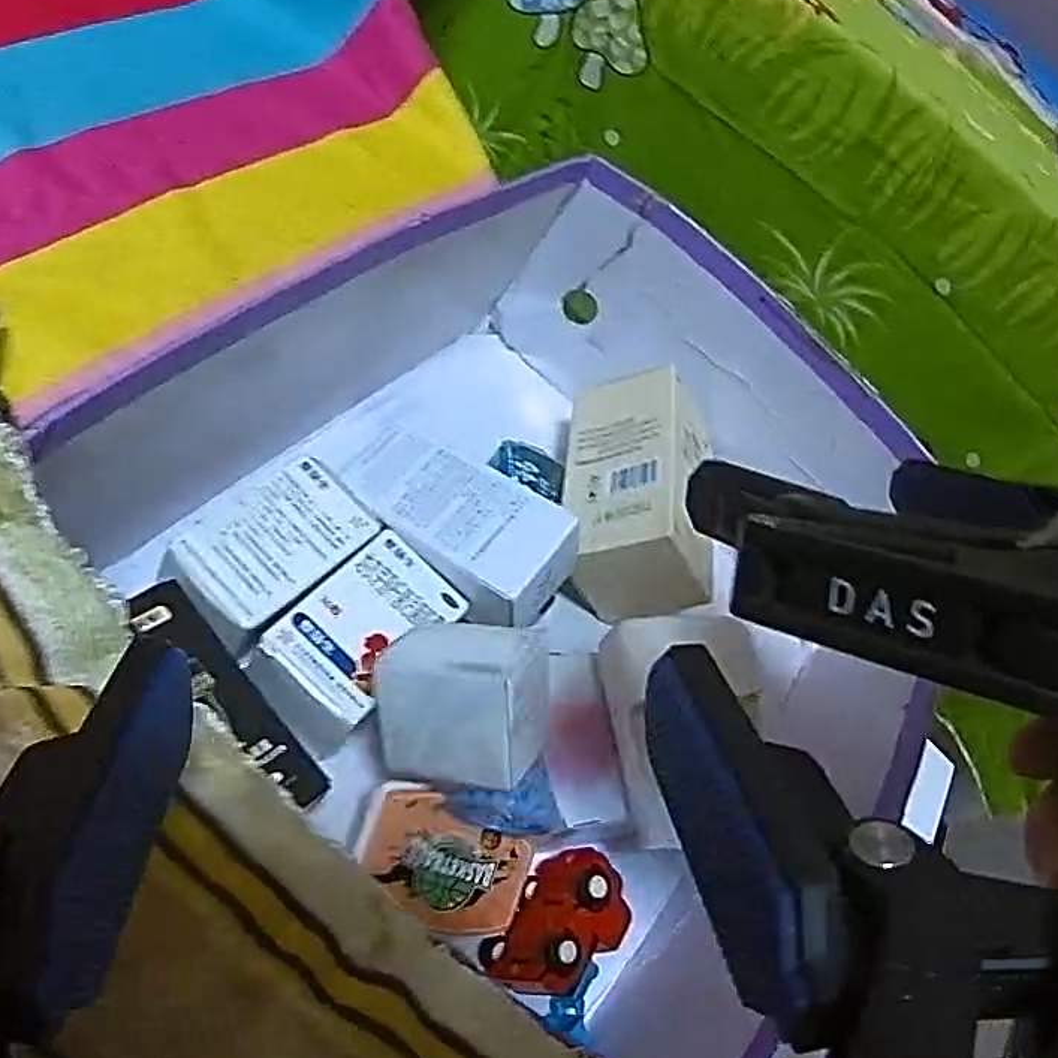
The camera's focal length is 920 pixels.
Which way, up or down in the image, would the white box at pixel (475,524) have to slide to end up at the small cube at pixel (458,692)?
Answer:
down
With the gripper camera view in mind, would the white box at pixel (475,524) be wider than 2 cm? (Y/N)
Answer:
Y
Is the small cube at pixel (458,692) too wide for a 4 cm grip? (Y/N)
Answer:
Y
